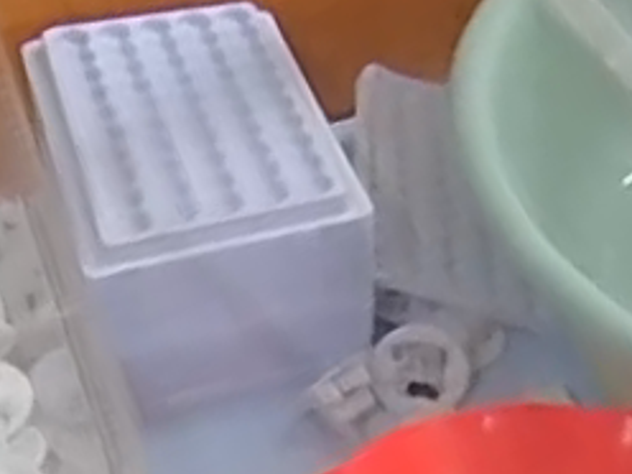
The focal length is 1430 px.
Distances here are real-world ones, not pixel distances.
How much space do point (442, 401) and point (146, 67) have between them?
0.527 ft

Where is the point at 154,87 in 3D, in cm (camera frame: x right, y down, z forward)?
(-5.8, -5.3, 51.2)

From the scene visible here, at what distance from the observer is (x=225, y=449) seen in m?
0.49

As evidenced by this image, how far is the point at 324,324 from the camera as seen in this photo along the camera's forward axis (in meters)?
0.49

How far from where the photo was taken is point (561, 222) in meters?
0.52

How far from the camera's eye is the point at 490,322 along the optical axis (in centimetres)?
51.6

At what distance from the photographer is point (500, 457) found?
40.5cm

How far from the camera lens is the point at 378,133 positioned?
0.56 meters

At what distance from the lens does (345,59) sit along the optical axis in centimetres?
59.9

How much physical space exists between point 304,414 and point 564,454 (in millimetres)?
118

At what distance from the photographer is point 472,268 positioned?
521mm

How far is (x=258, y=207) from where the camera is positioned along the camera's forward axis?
1.524 feet

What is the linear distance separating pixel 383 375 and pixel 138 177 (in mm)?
112

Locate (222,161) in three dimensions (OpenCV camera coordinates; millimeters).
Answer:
(-31, -25, 480)

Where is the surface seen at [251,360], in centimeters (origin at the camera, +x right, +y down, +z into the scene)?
(-2.2, 4.3, 48.8)
